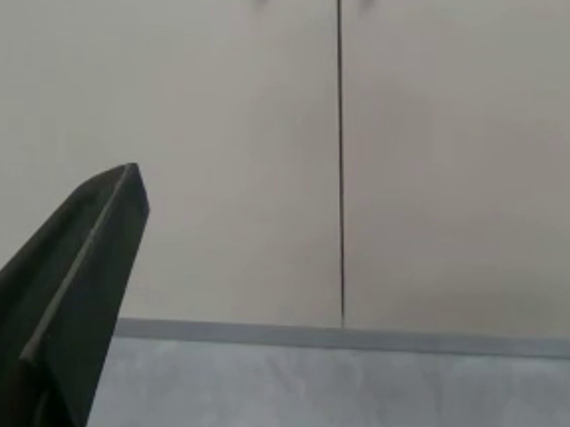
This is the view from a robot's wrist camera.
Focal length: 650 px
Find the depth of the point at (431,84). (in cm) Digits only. 50.1
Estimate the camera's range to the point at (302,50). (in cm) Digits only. 49.8
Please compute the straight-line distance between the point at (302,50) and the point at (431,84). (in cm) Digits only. 10.4
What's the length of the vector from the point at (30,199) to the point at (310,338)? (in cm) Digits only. 37.2
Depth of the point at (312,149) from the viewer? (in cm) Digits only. 56.1
